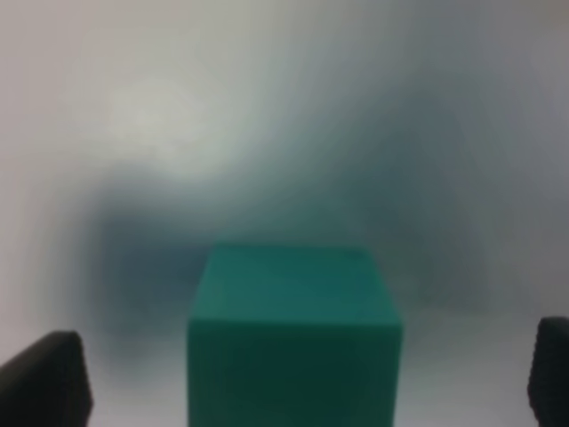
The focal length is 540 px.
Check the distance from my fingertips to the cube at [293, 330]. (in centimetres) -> Roughly 1.5 centimeters
